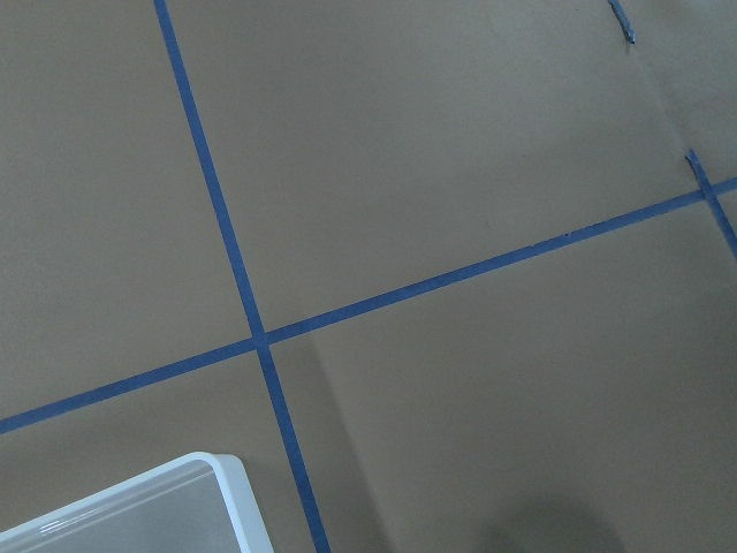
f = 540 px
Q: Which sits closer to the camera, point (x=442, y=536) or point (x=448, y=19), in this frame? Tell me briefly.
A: Point (x=442, y=536), by the look of it.
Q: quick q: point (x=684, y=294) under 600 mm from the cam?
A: yes
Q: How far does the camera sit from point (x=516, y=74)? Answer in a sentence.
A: It's 480 mm away.
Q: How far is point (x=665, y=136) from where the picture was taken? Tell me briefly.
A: Roughly 472 mm from the viewpoint.
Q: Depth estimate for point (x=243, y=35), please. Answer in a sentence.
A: Its depth is about 476 mm.
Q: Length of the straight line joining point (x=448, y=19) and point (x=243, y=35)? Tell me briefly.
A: About 186 mm.
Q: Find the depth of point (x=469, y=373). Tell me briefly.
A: About 419 mm.
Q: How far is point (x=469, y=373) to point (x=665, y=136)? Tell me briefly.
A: Best guess: 277 mm.
